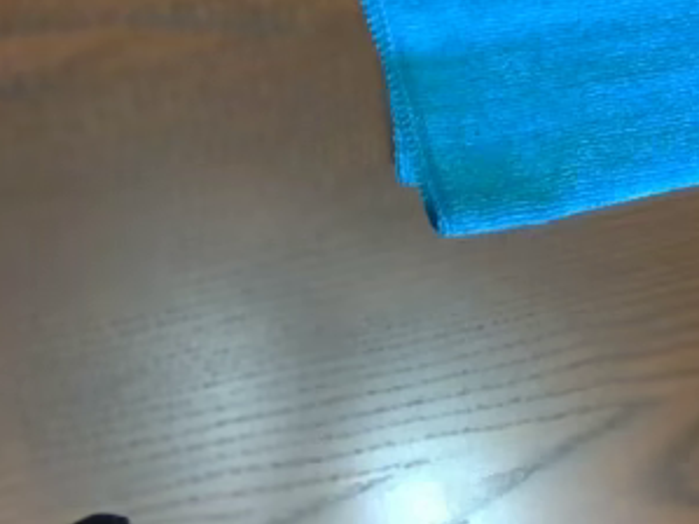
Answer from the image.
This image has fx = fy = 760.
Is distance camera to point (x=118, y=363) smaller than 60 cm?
Yes.
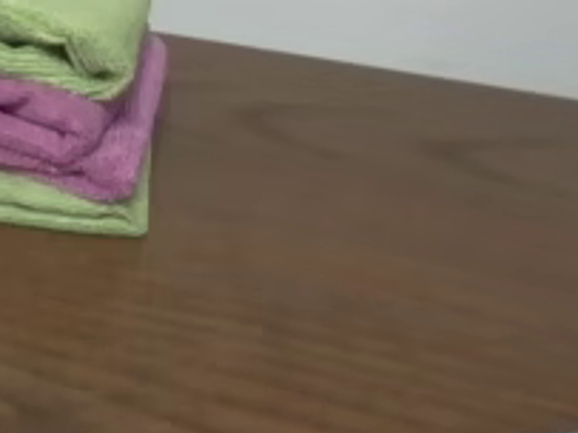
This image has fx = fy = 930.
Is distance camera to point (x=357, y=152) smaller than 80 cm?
Yes.
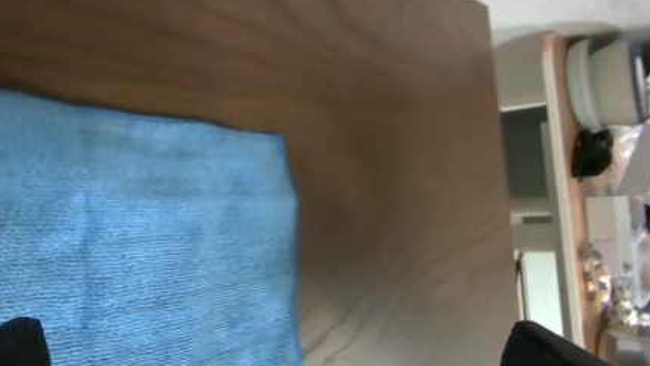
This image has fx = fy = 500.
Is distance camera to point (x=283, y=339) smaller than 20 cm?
No.
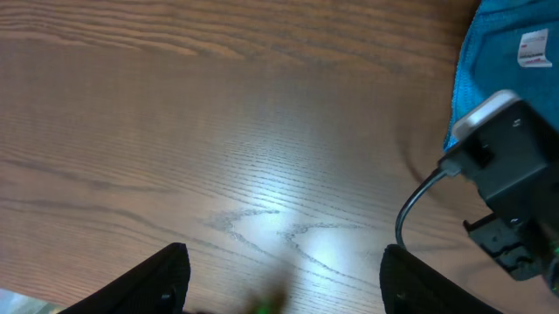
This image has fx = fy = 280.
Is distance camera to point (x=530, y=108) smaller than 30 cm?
Yes.
